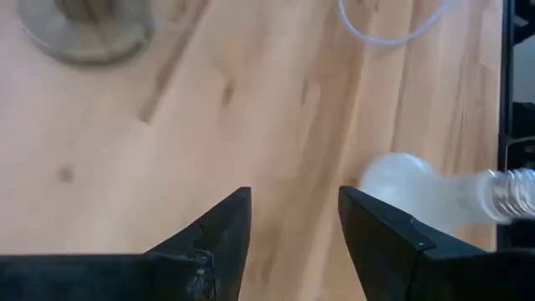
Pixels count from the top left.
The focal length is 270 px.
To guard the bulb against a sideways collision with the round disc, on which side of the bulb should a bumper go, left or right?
left
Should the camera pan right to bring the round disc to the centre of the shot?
no
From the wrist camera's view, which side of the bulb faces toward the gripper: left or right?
left
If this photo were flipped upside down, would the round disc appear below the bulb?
yes
